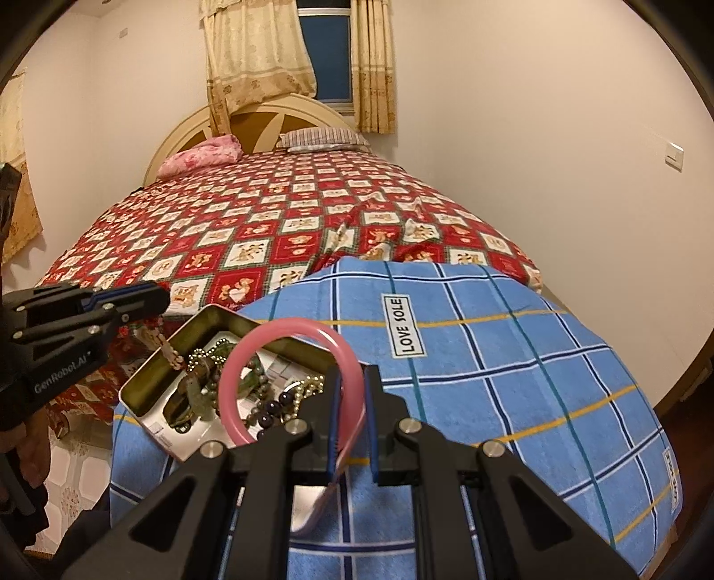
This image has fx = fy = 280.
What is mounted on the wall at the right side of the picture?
It's a white light switch.
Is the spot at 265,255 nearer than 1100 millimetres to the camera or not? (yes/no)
Yes.
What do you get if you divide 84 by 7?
Twelve.
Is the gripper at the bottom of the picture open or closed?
It's nearly closed, with its jaws pinching the pink ring.
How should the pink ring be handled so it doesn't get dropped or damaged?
Hold it with a gentle but steady grip, and lift it slowly so it doesn't catch on the beads.
